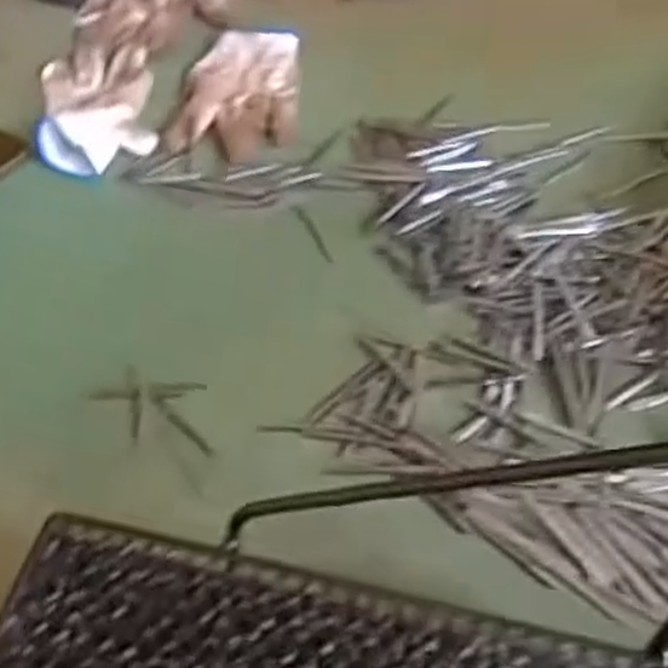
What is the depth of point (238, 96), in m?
0.82
